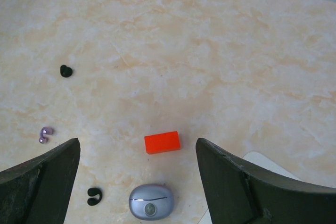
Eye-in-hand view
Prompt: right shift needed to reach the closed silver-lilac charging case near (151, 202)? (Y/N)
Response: Y

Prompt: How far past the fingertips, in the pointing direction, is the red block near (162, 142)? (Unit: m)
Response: roughly 0.081 m

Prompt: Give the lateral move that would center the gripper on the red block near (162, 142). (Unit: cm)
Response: 3.2 cm to the right

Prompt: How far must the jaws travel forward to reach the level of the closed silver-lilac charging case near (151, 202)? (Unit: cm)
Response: roughly 0.7 cm

